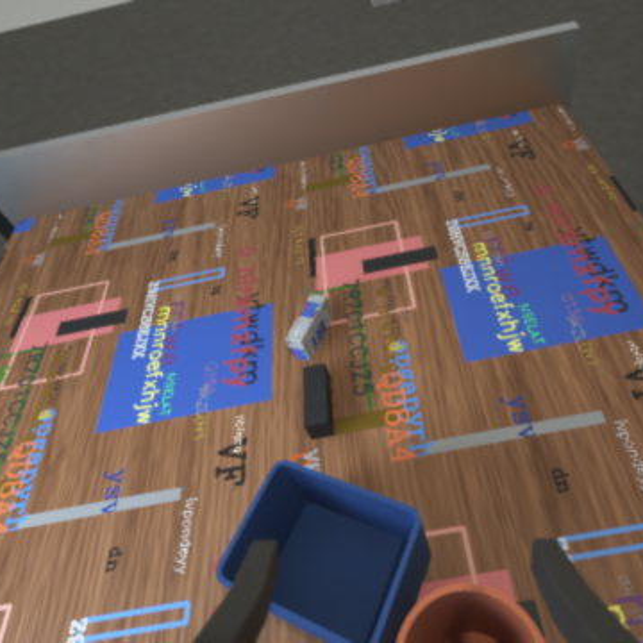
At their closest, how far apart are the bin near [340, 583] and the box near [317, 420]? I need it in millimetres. about 56 mm
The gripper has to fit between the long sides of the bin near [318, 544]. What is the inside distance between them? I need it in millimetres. about 81 mm
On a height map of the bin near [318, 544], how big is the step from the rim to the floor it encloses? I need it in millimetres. about 78 mm
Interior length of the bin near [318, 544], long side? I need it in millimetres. about 108 mm
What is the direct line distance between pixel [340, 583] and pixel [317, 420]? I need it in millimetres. about 131 mm
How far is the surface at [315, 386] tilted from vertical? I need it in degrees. about 89 deg
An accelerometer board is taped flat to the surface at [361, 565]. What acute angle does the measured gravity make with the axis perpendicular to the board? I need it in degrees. about 0 deg
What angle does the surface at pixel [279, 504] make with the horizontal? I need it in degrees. about 90 deg
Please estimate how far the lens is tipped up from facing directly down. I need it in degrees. about 42 deg
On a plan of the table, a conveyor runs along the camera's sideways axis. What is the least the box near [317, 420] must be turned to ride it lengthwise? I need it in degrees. about 88 deg
